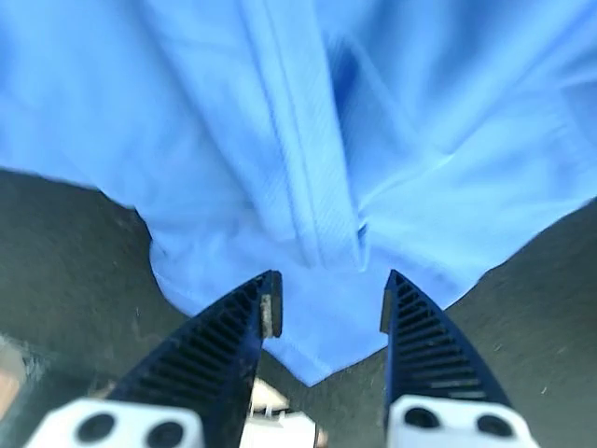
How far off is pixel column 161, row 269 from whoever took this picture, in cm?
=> Pixel column 161, row 269 sits about 18.9 cm away.
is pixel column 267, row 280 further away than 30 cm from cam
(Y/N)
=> N.
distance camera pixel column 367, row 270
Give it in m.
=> Depth: 0.184 m.
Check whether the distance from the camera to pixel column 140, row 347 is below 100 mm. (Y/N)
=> N.
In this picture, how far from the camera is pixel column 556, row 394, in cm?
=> It's about 23.3 cm away.
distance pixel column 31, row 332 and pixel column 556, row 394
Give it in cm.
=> Roughly 29.3 cm in a straight line.
